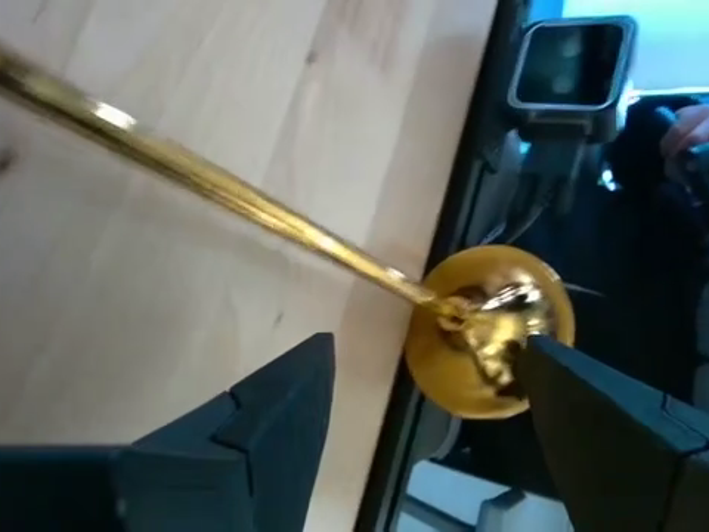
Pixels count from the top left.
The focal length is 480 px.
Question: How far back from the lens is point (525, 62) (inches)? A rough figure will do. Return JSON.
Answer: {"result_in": 9}

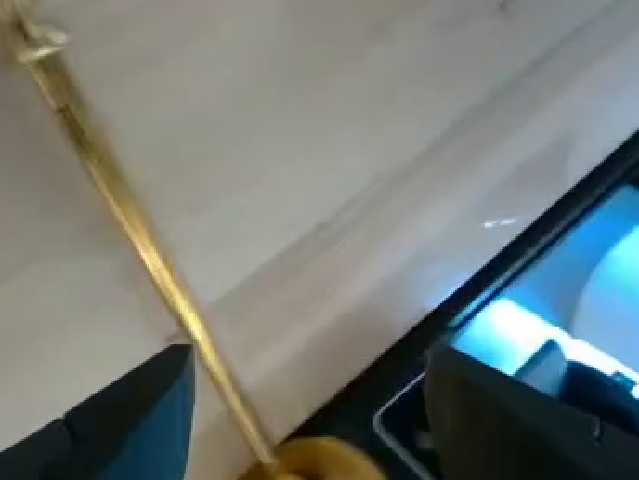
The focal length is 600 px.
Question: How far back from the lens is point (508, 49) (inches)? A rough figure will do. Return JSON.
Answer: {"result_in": 8}

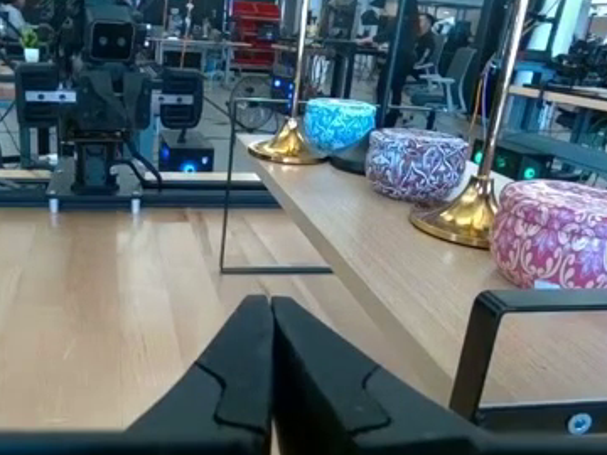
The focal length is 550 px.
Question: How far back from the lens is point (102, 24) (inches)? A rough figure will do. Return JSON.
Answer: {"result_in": 21}

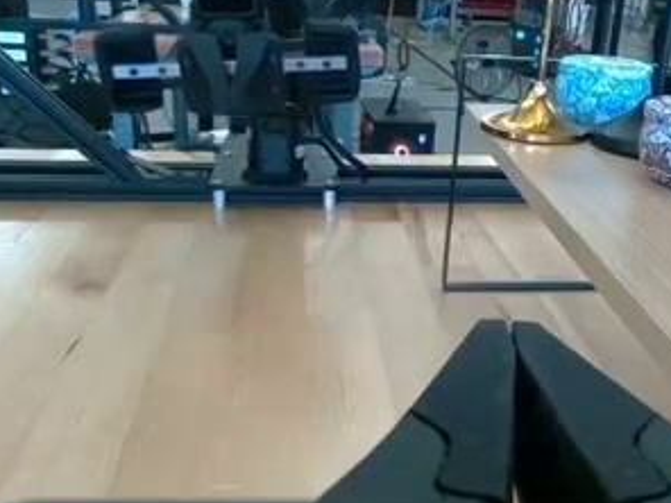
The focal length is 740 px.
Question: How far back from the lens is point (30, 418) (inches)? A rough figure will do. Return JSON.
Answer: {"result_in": 17}

